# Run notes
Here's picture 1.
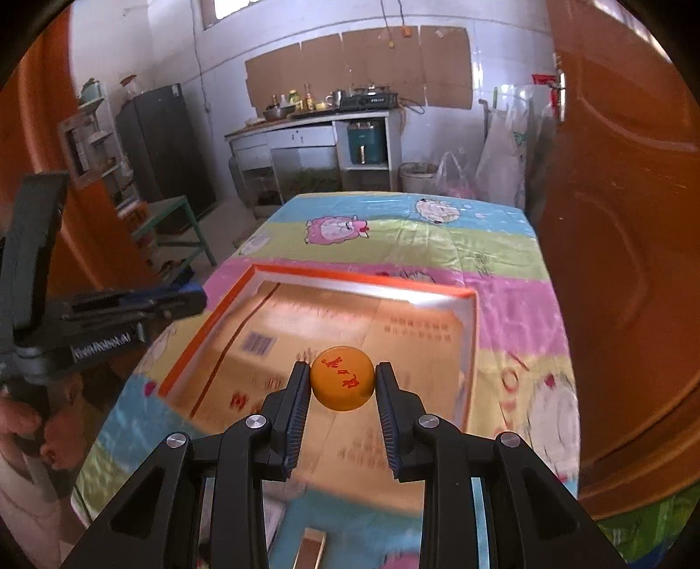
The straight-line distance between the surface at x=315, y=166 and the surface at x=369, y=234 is 1732 mm.
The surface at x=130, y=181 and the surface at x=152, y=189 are 266 mm apart.
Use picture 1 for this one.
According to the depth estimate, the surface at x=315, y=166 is 1893 mm from the camera.
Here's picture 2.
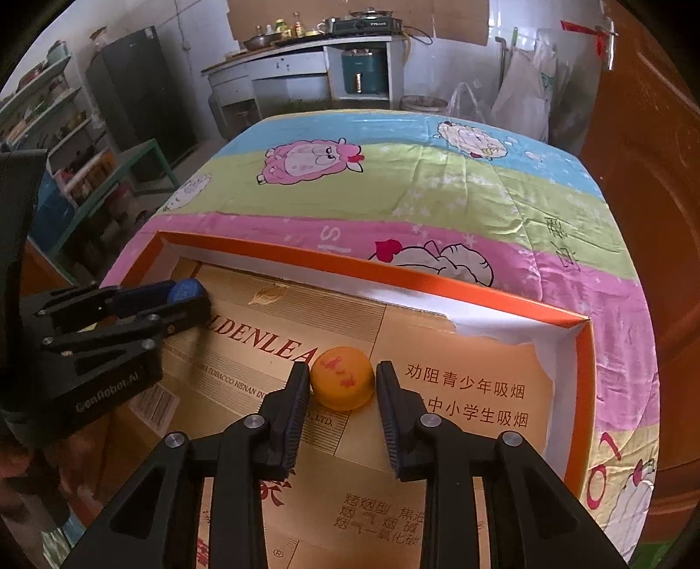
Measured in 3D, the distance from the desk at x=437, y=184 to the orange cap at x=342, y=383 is 189 mm.
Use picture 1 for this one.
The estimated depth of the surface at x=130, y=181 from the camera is 1718 mm.
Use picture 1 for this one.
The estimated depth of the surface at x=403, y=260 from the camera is 381 mm.
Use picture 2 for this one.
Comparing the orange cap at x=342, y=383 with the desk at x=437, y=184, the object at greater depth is the desk.
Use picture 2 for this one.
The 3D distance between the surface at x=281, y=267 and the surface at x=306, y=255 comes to 24 mm.
